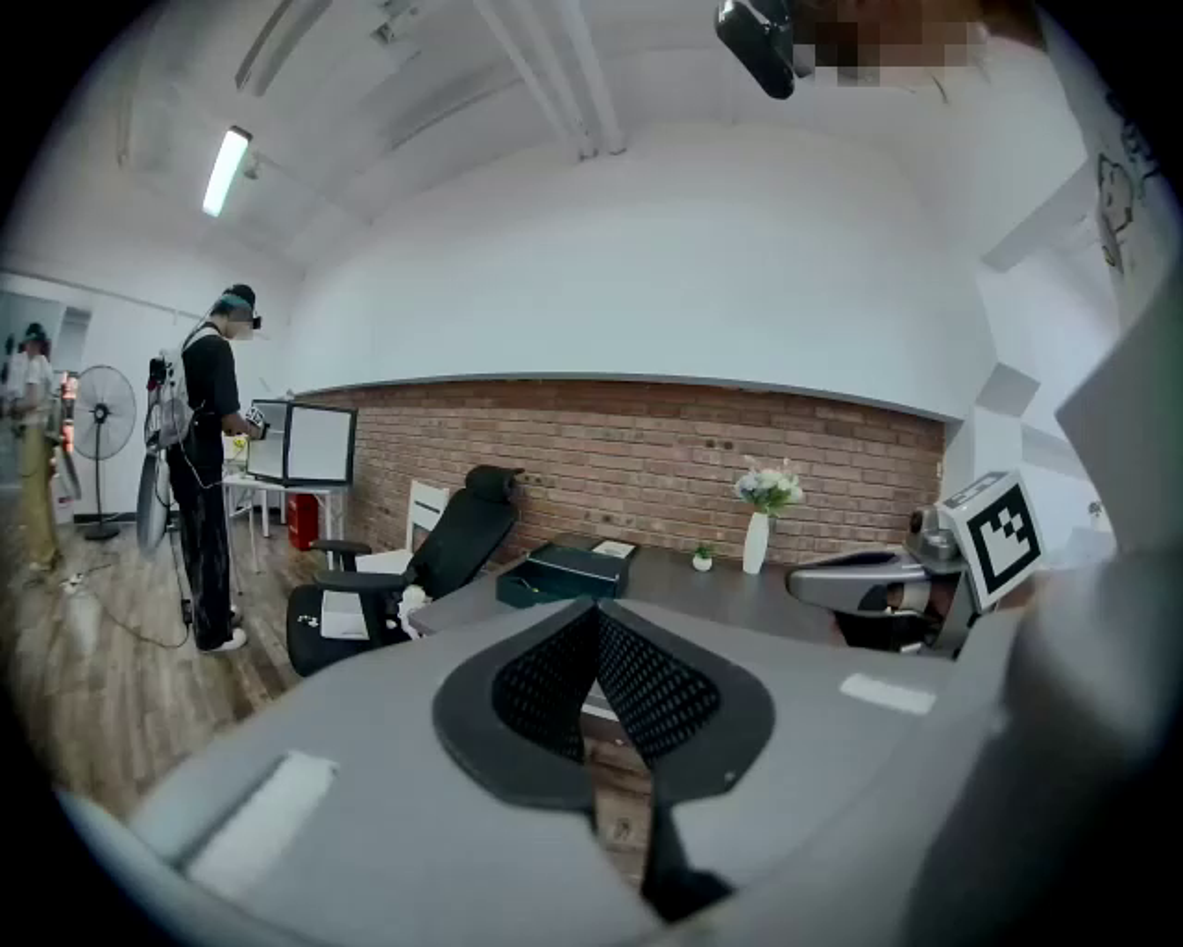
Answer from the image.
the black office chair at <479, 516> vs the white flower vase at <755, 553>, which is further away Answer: The black office chair.
